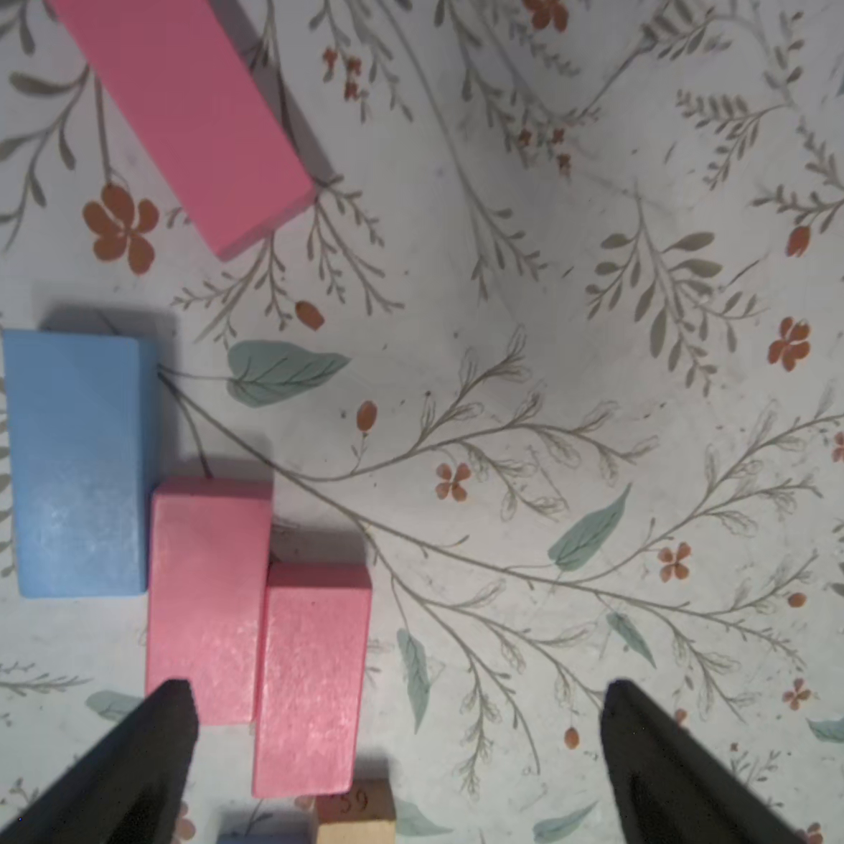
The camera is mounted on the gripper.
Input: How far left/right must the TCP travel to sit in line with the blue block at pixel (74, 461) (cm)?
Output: Left by 7.6 cm.
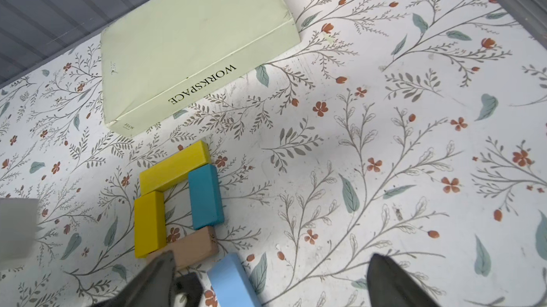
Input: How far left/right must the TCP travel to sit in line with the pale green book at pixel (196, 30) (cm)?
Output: Left by 10.8 cm.
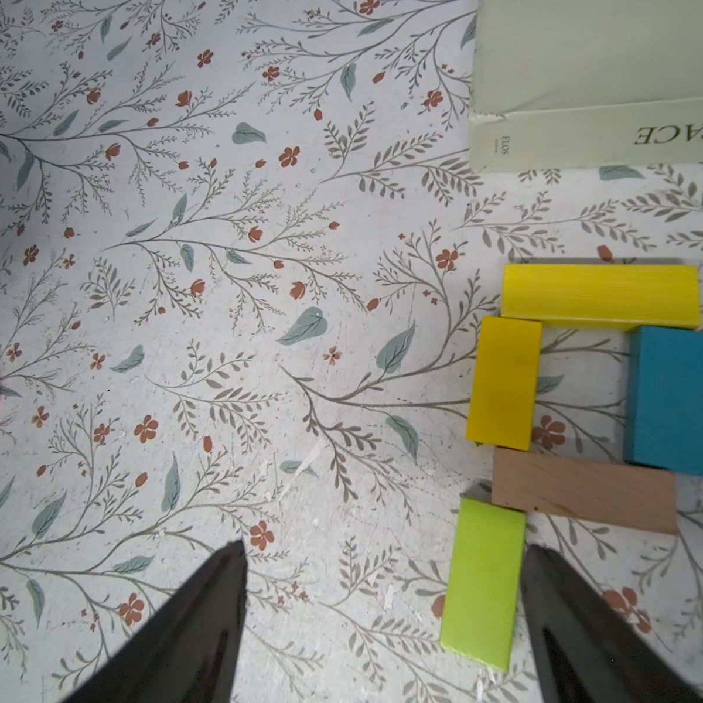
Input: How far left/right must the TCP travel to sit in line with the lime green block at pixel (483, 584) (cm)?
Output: Right by 4.1 cm.
